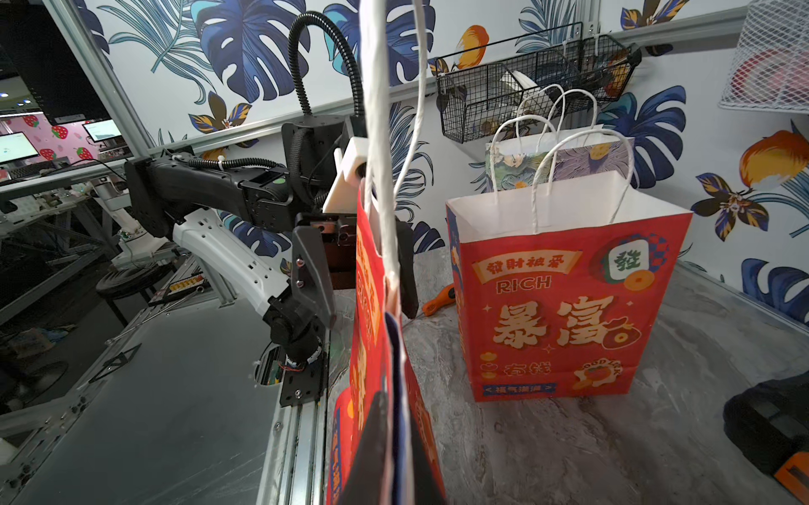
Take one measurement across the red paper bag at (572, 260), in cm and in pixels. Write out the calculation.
Physical size ≈ 27.9 cm
Edges: (565, 180), (586, 394)
Apparent size = √((586 − 565)² + (394 − 180)²) = 215 px
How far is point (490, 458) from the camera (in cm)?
36.5
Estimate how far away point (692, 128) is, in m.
0.528
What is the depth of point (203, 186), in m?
0.388
